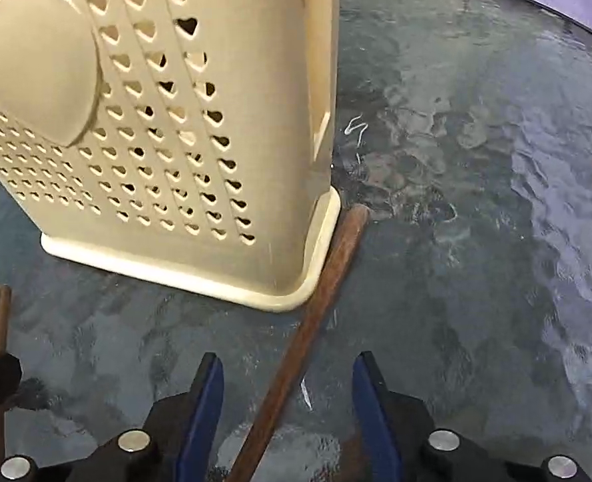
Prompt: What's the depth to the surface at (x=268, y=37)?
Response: 6.6 centimetres

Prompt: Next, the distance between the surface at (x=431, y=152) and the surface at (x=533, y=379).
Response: 12.0 centimetres

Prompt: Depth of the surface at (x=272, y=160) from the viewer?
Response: 9.1 centimetres

